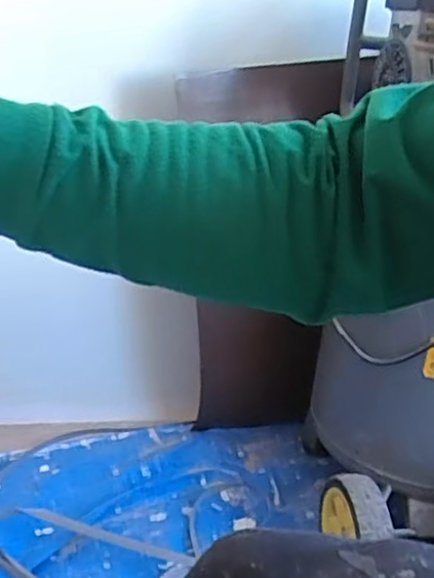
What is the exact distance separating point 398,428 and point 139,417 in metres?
0.618

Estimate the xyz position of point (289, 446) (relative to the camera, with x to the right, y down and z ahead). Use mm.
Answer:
(159, 340, 1464)

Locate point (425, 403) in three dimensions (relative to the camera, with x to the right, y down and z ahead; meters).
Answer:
(0.346, 0.190, 1.113)

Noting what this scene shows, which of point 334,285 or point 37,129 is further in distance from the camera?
point 334,285

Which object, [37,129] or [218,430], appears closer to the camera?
[37,129]

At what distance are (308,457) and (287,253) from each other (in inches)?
45.80

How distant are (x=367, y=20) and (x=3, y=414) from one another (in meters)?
1.069

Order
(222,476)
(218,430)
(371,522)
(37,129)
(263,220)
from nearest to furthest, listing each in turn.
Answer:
(37,129)
(263,220)
(371,522)
(222,476)
(218,430)

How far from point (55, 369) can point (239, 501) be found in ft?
1.586

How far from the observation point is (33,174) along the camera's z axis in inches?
11.20

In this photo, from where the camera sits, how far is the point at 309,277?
35.3cm

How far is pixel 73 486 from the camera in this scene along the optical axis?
1.285m

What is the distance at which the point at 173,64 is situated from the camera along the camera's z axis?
115.9 centimetres

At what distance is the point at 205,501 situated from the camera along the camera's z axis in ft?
4.238

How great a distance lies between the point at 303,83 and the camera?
120.3 cm

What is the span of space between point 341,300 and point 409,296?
38 millimetres

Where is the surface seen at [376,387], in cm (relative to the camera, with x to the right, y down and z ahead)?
(27.0, 16.6, 113.8)

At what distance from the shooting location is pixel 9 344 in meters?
1.399

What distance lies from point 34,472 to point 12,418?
0.169 meters

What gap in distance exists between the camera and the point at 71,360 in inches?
57.25

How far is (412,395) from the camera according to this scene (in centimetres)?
111.9

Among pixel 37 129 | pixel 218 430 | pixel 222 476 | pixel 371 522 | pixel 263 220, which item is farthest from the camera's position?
pixel 218 430
